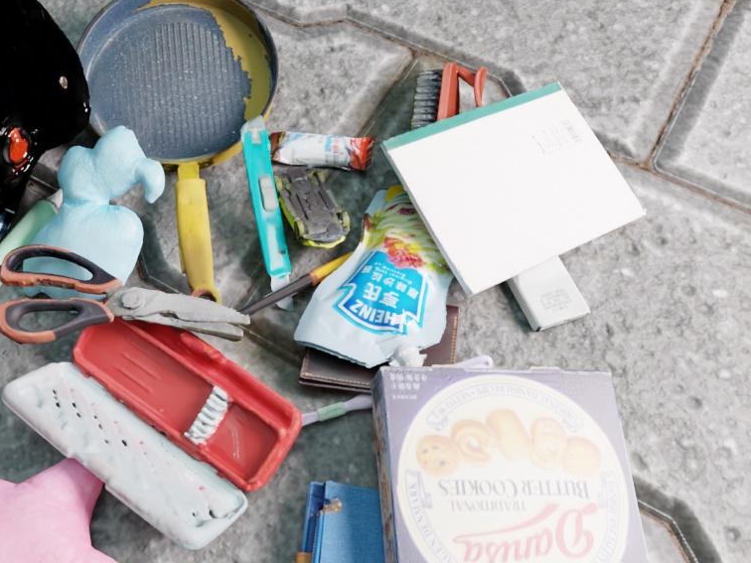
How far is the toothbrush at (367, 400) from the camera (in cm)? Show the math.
Edges: (301, 422), (492, 360)
Actual span parallel to the image plane: about 16.1 cm
Span in pixels = sqrt((492 - 301)^2 + (422 - 360)^2) = 201 px
Focal length: about 910 px
Distance = focal length * actual span / span in pixels = 910 * 16.1 / 201 = 72.9 cm
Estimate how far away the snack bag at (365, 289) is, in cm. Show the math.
Edges: (401, 185), (300, 344)
Actual span parallel to the image plane: about 15.7 cm
Span in pixels = sqrt((401 - 300)^2 + (344 - 185)^2) = 188 px
Distance = focal length * actual span / span in pixels = 910 * 15.7 / 188 = 76.0 cm
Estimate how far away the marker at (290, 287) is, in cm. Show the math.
Edges: (240, 313), (352, 254)
Actual span parallel to the image plane: about 10.8 cm
Span in pixels = sqrt((352 - 240)^2 + (313 - 254)^2) = 127 px
Distance = focal length * actual span / span in pixels = 910 * 10.8 / 127 = 77.4 cm
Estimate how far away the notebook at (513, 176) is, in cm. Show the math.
Edges: (424, 223), (600, 141)
Actual span parallel to the image plane: about 16.9 cm
Span in pixels = sqrt((600 - 424)^2 + (223 - 141)^2) = 194 px
Distance = focal length * actual span / span in pixels = 910 * 16.9 / 194 = 79.3 cm
